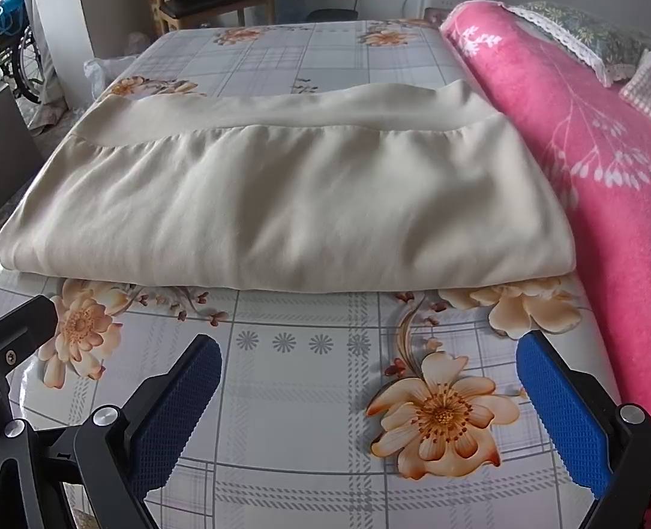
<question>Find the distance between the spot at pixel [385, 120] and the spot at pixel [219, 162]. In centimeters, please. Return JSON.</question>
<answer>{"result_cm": 15.7}</answer>
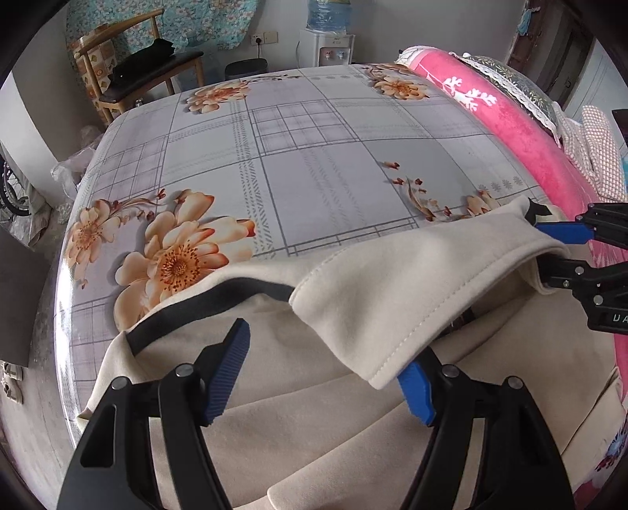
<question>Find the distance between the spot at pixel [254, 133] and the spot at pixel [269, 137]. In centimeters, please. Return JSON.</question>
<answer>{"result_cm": 1.9}</answer>
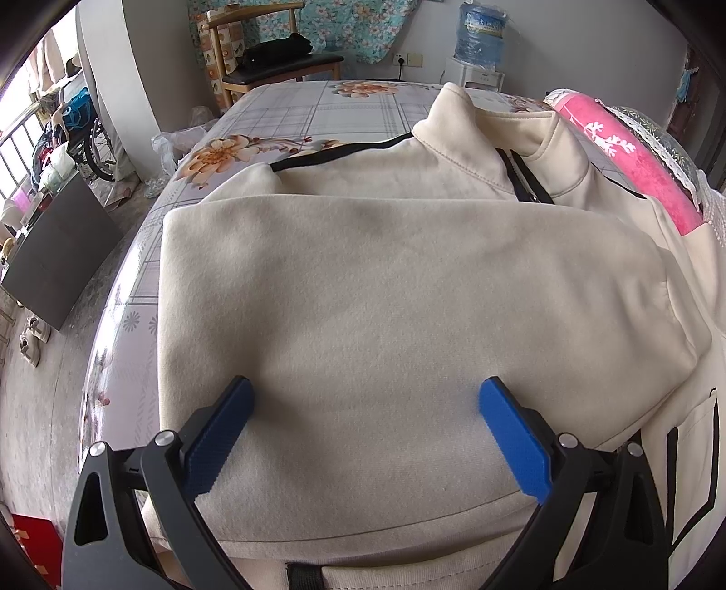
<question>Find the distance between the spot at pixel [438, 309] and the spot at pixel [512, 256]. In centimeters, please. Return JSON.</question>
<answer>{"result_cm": 6.1}</answer>
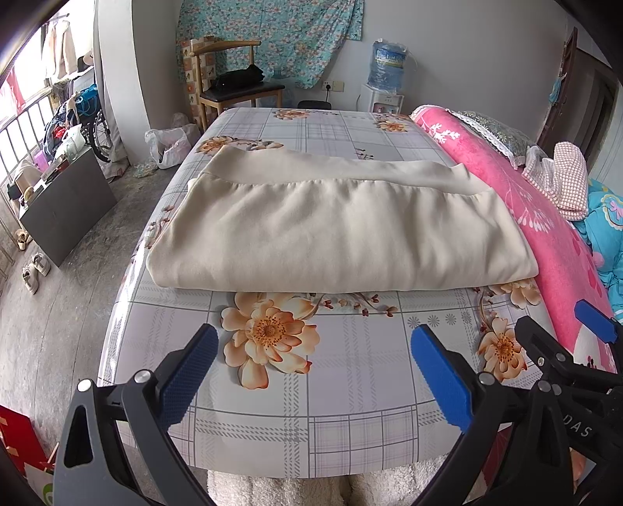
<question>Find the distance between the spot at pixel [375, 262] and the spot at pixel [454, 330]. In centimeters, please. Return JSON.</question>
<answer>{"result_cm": 12.6}</answer>
